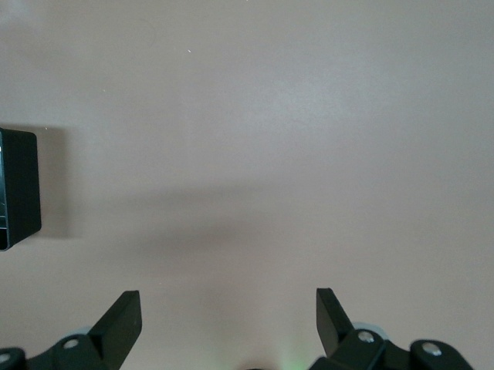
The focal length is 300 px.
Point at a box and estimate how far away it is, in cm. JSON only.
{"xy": [16, 190], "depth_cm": 58.1}
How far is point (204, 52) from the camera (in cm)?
60.4
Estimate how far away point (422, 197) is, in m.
0.632
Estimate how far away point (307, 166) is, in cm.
63.2
